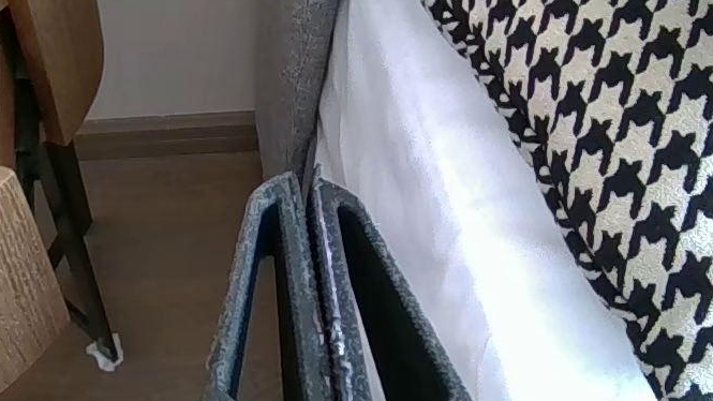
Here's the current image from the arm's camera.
[INFO] distance pixel (112, 239) to pixel (668, 382) (cm): 87.5
[INFO] pixel (687, 249) depth (from camera) (cm): 20.2
[INFO] pixel (619, 271) observed depth (cm): 21.4
[INFO] pixel (647, 229) camera distance (cm): 20.9
[INFO] pixel (117, 229) distance from viewpoint (cm): 97.8
[INFO] range to pixel (132, 62) (cm): 93.8
[INFO] depth to pixel (112, 239) (cm): 96.8
[INFO] Distance (pixel (619, 271), pixel (687, 249)) (cm): 1.9
